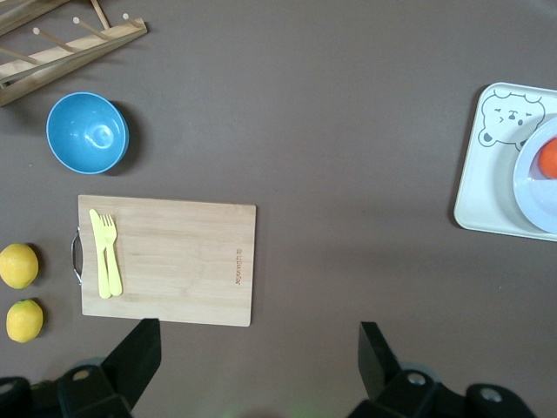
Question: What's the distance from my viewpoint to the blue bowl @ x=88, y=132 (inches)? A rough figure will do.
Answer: 23 inches

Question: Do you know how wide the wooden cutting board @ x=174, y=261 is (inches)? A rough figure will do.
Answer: 13 inches

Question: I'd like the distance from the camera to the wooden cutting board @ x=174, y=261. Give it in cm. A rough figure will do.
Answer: 64 centimeters

